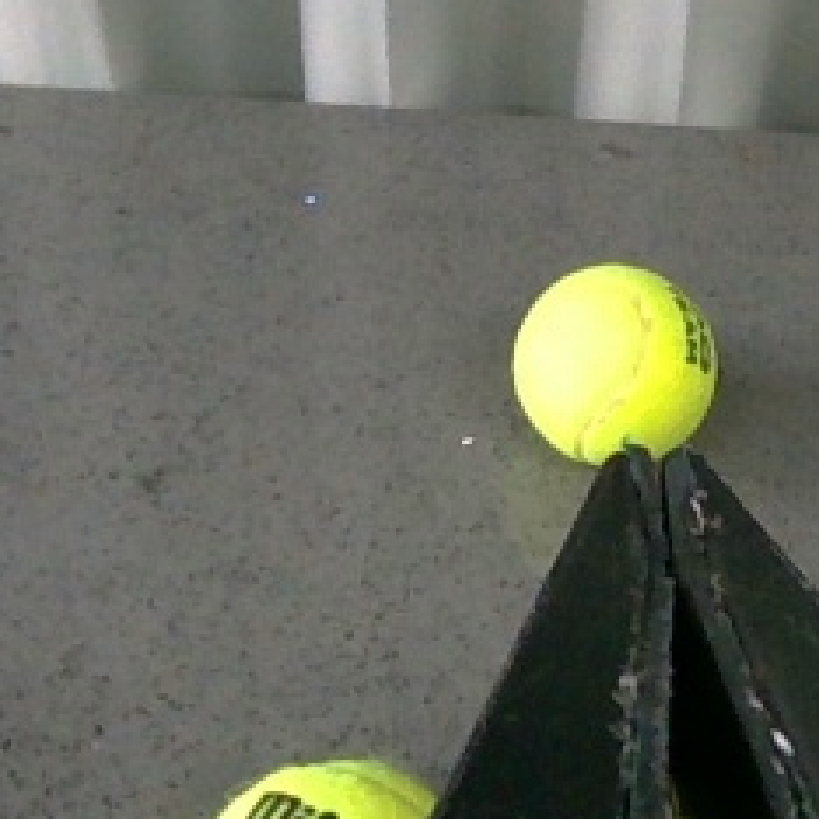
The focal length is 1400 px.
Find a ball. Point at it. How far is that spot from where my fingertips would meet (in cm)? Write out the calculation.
Where the fingertips would meet: pixel (625, 507), depth ≈ 10.2 cm
Ball: pixel (617, 365), depth ≈ 44.3 cm
Forward = object depth − fingertip depth = 44.3 − 10.2 = 34.1 cm
Right of the fingertips ≈ 2.7 cm
Down from the fingertips ≈ 2.7 cm
Total distance = √(forward² + right² + down²) = √(34.1² + 2.7² + 2.7²) = 34.3 cm
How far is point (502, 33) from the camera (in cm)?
67.6
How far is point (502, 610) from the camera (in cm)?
42.1
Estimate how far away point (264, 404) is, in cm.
49.2
